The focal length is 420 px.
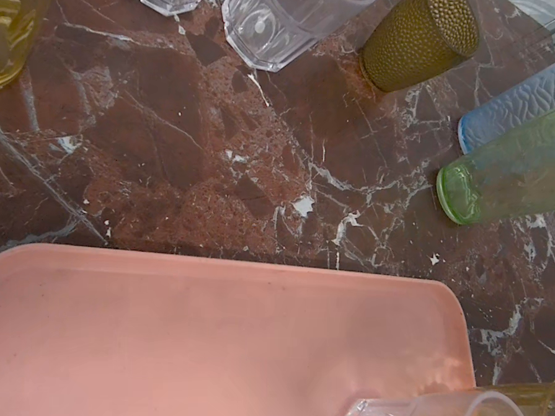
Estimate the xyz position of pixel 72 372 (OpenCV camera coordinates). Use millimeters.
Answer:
(-103, 77, 194)

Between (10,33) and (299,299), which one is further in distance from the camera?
(299,299)

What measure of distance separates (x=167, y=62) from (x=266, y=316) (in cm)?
17.4

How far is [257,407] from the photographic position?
253 millimetres

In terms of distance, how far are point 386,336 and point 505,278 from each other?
0.211 metres

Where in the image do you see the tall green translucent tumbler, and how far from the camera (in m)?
(547, 165), 0.368 m

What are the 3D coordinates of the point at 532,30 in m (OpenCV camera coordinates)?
(0.391, -0.256, 0.725)

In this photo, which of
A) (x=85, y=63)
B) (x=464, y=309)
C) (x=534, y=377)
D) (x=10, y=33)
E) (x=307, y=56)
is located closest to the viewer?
(x=10, y=33)

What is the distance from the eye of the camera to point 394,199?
1.306ft

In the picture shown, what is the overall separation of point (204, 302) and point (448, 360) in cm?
24.0

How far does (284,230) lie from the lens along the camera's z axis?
309 millimetres

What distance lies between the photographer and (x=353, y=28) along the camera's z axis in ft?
1.409

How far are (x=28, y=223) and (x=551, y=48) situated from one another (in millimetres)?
826

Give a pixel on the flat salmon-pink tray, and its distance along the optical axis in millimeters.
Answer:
(178, 377), 227 millimeters

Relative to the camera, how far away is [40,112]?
0.222 m

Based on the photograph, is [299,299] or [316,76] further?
[316,76]

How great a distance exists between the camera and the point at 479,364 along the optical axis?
41.0 cm

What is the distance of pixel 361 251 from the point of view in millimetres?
353

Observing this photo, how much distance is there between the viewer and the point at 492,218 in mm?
428
